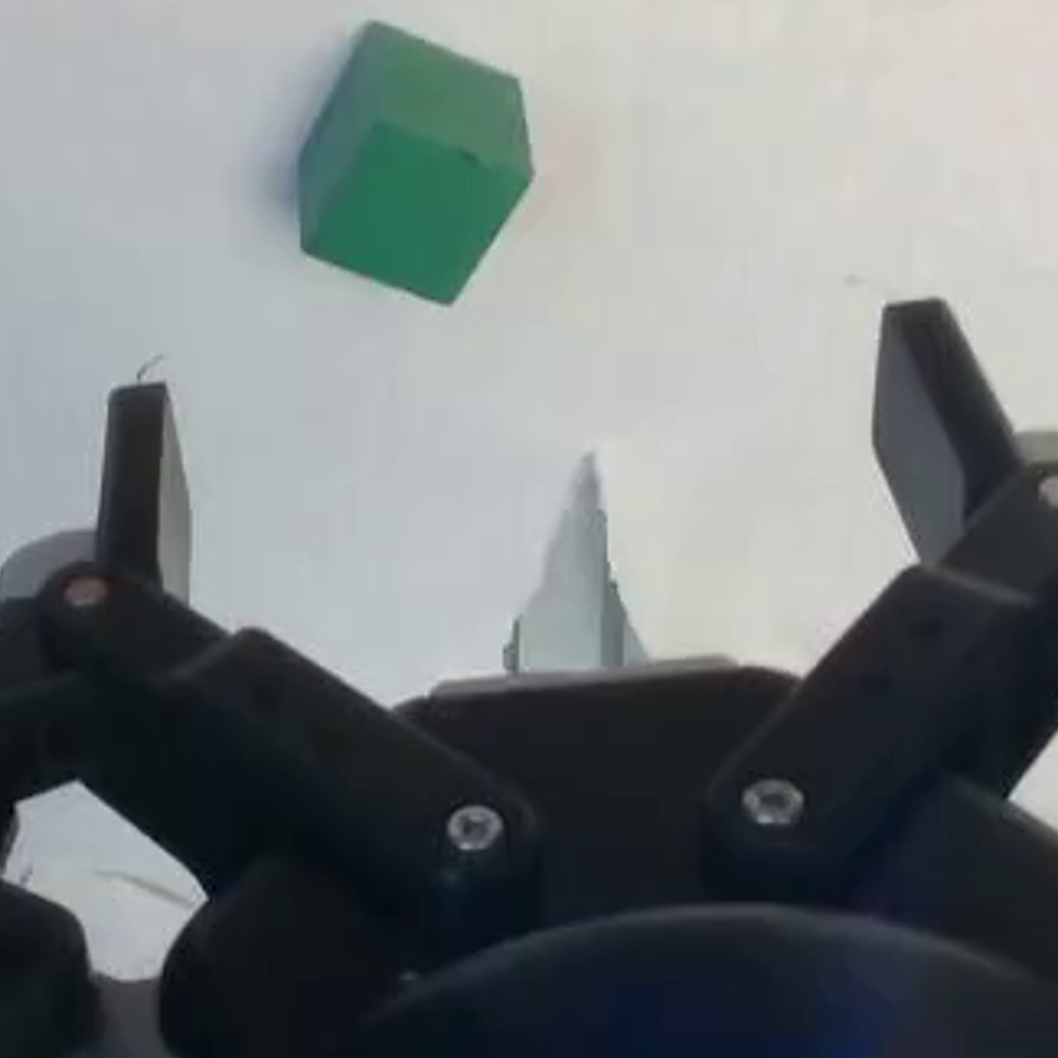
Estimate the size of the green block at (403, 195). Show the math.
Real size ≈ 6.6 cm
Edges: (372, 275), (459, 57)
Size in pixels = √((459 − 372)² + (275 − 57)²) = 235 px
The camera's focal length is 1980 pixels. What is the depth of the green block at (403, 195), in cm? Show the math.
Distance = focal length × real size / size in pixels = 1980 × 6.6 / 235 = 55.6 cm
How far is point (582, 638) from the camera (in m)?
0.753
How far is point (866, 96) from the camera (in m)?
0.583
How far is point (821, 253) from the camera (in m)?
0.623
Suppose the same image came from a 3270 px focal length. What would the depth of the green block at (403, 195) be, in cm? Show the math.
Distance = focal length × real size / size in pixels = 3270 × 6.6 / 235 = 91.8 cm
